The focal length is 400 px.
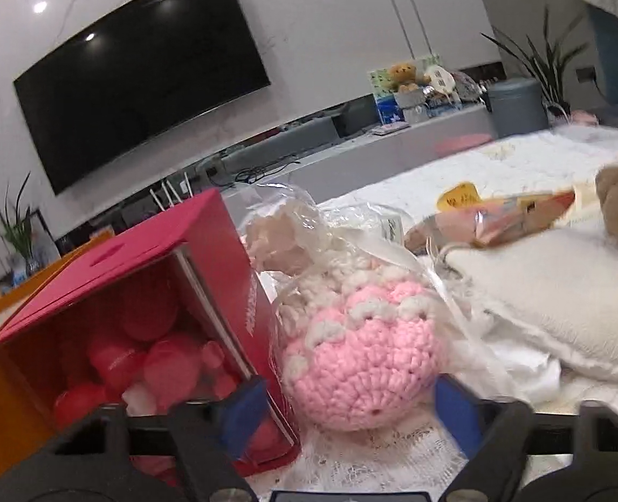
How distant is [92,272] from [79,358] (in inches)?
1.84

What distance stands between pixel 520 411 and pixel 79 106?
6.678 ft

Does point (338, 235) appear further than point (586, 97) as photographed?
No

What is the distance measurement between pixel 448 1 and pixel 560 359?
2.10m

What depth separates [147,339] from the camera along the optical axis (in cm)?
17.5

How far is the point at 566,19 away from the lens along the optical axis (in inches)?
68.24

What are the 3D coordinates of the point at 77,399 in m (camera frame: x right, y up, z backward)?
(-0.121, -0.072, -0.175)

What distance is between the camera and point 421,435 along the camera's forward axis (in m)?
0.17

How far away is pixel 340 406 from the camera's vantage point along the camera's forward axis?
167 mm

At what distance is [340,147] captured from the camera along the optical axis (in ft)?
5.75

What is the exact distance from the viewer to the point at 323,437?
0.19 meters

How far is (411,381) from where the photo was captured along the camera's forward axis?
16.5 cm

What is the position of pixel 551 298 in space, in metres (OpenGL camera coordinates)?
(0.129, -0.024, -0.189)

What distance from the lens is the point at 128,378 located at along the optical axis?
0.18m

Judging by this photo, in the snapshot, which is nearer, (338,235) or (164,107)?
(338,235)

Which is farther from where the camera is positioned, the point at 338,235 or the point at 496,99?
the point at 496,99

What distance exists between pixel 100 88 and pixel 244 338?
1879mm

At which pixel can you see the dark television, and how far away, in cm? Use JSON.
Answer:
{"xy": [144, 72], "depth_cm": 160.1}
